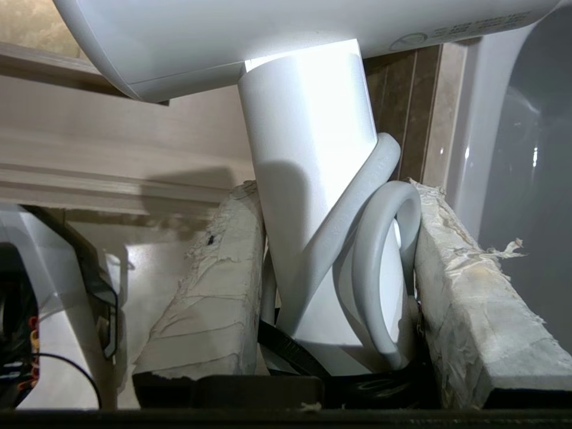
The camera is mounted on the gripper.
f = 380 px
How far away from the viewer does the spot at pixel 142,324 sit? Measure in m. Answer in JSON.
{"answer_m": 1.048}

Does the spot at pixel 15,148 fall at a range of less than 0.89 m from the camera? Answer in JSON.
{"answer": true}

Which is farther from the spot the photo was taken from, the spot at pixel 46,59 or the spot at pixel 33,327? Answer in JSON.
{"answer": "spot at pixel 33,327"}

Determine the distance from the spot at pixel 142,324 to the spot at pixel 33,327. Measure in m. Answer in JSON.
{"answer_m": 0.301}

